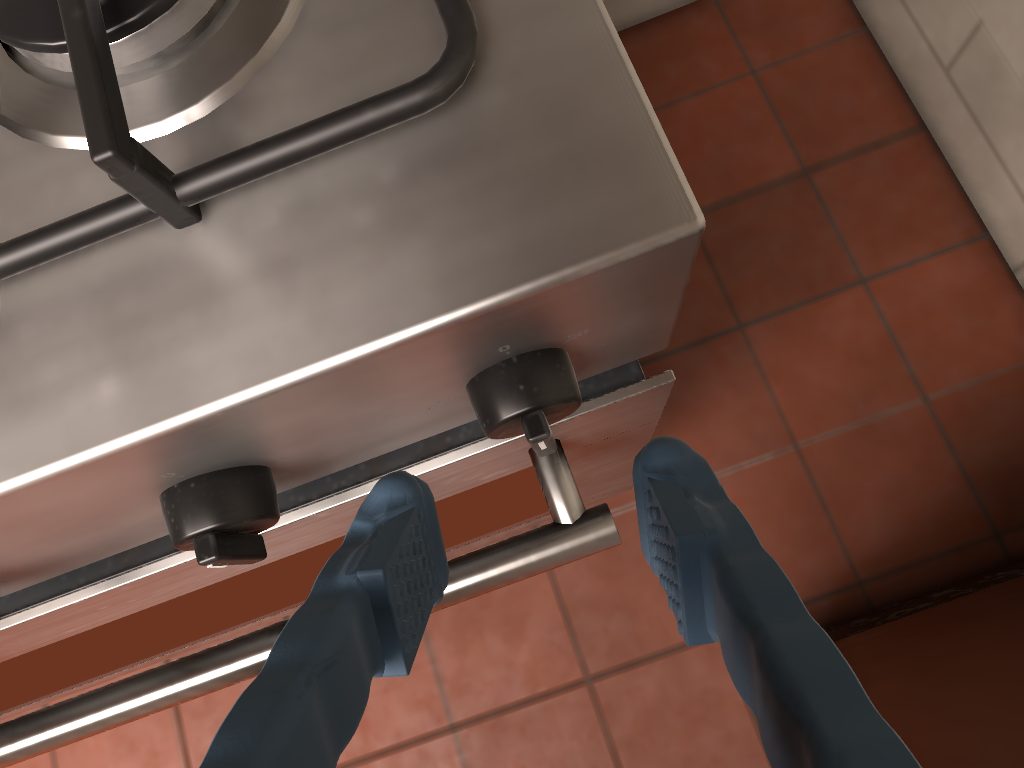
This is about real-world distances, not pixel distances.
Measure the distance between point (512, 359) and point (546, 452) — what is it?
0.044m

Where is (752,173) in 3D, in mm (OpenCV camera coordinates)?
(387, -339, 1140)

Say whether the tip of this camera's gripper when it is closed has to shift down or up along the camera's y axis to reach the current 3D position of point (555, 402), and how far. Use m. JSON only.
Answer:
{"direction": "up", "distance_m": 0.026}

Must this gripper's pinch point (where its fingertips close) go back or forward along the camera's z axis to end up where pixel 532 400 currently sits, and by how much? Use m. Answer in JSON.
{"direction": "forward", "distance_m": 0.078}

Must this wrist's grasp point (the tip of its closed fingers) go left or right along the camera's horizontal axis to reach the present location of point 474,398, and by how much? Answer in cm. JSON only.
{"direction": "left", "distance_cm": 2.0}

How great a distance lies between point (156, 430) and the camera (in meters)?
0.213

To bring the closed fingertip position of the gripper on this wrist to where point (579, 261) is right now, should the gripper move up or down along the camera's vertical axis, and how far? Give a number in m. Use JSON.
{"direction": "up", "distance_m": 0.069}

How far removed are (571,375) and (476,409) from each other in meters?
0.038

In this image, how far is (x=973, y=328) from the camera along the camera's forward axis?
104.0cm

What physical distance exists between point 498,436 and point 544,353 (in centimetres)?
3.9

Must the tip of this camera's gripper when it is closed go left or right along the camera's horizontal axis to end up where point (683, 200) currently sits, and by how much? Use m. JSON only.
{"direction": "right", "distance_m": 0.044}

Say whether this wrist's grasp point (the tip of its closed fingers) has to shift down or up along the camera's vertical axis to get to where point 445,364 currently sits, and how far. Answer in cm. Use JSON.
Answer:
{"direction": "up", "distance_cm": 4.0}

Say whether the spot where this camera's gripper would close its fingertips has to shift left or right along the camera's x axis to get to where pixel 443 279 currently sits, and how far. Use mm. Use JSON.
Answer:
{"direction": "left", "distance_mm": 27}

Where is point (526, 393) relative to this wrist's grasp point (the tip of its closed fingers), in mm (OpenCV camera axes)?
(-1, -30, 78)

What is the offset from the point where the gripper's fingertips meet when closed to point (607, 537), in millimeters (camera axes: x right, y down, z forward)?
(40, 42, 174)

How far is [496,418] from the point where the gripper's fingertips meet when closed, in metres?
0.086

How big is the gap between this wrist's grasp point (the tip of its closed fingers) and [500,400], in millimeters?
86

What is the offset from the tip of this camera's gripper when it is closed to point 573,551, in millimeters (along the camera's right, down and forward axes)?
(24, 50, 175)

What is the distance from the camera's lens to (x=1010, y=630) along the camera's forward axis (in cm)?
67.2

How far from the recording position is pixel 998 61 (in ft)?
3.065
